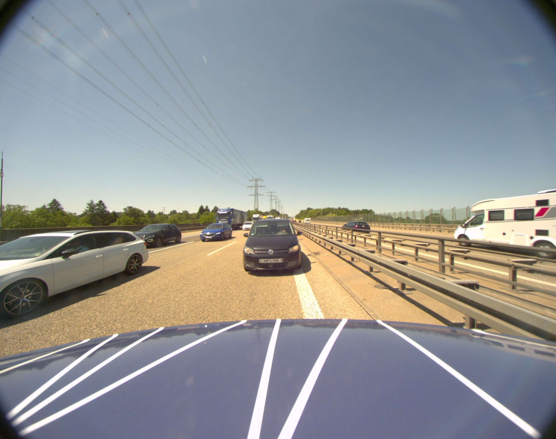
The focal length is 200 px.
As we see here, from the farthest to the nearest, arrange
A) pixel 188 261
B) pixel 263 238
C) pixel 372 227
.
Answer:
pixel 372 227, pixel 188 261, pixel 263 238

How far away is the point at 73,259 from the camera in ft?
13.6

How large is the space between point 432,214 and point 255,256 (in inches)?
1403

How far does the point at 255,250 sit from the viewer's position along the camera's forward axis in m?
5.50

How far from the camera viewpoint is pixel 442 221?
1134 inches

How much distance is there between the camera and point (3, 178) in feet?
38.1

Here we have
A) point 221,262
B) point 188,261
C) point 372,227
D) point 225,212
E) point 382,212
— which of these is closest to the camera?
point 221,262

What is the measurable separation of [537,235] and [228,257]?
13727mm

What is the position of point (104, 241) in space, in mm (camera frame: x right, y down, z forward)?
(-4735, 540, 5296)

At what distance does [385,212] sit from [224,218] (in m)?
35.8

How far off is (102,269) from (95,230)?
17.7m

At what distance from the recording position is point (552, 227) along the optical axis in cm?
803

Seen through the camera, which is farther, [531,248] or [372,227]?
[372,227]

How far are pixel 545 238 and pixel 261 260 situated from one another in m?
12.1

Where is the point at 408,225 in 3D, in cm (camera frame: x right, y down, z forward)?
(2403, 72, 3637)

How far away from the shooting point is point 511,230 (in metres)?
9.53

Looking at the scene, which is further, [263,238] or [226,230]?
[226,230]

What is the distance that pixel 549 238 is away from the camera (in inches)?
322

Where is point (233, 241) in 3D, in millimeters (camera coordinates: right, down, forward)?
(-3829, 1640, 16323)

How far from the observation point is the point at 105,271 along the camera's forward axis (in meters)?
5.00

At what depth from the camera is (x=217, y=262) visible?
807cm

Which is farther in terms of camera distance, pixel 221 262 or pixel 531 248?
pixel 531 248

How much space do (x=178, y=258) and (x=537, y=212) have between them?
16.3 m
